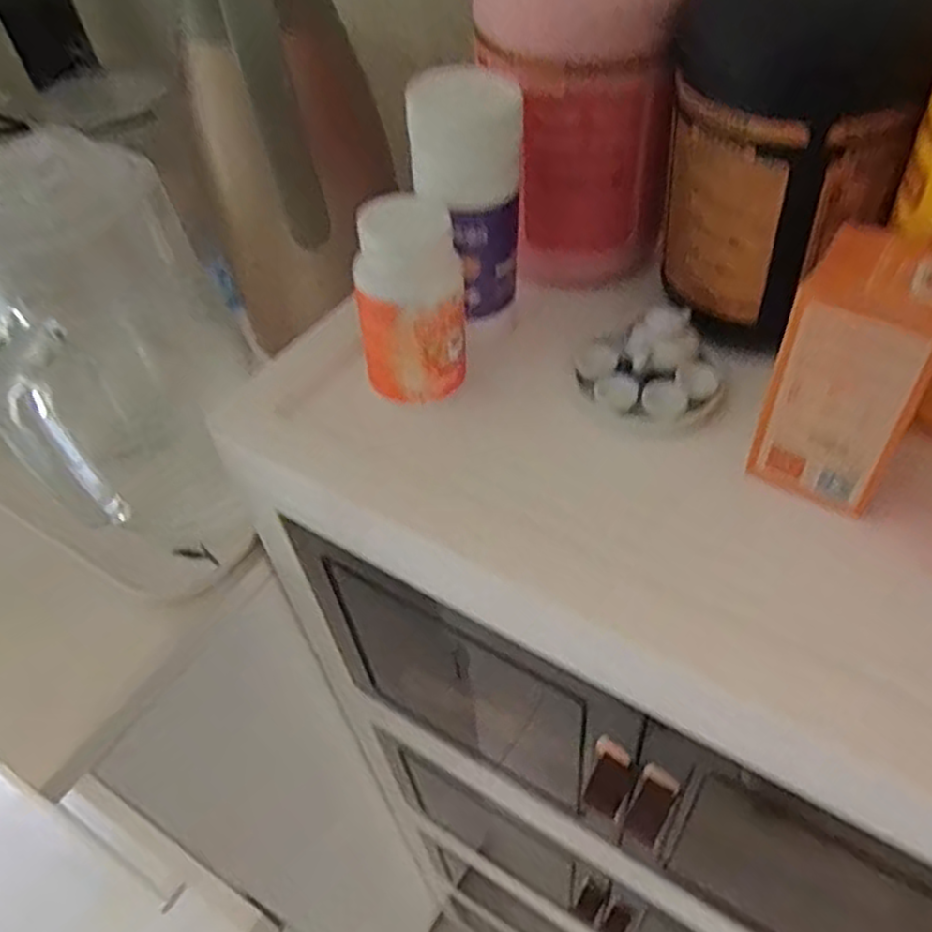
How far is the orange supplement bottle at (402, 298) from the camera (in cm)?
35.0
